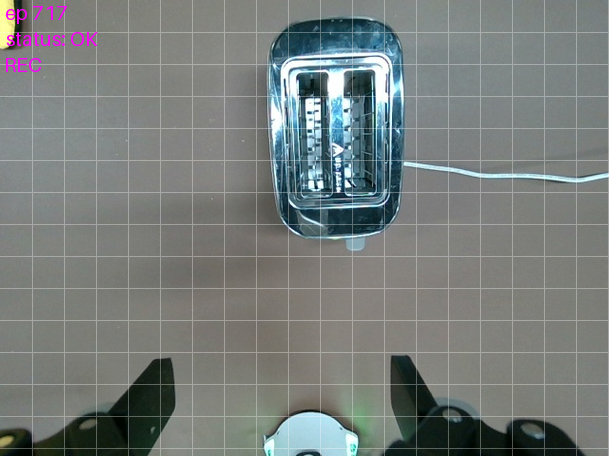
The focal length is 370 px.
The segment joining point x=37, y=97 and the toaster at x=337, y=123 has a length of 502 mm.
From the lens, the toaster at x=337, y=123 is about 412 mm away.
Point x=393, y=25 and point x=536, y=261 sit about 464 mm from each other.
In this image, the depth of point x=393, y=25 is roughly 550 mm.
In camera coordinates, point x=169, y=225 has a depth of 632 mm.
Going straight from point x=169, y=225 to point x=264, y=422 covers 434 mm.
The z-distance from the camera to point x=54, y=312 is 675 mm.
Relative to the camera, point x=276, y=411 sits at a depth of 725 mm.
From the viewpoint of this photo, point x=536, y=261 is 641 mm away.
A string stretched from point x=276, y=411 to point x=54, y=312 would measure 460 mm.
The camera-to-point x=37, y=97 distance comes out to 581 mm.
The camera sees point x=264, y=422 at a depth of 732 mm.
